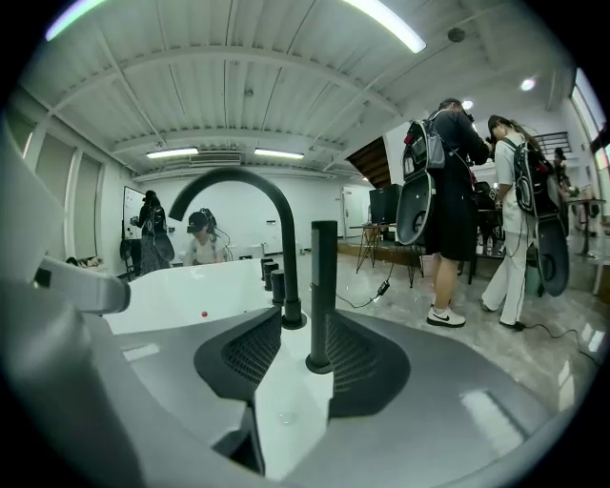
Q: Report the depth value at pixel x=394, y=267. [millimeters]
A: 2272 mm
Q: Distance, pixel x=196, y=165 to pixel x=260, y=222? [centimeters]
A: 236.2 cm
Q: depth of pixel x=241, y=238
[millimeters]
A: 3952 mm
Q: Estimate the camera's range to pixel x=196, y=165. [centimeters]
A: 298.0 cm
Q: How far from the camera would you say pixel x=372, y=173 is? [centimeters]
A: 378.5 cm
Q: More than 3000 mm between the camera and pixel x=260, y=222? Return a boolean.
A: true
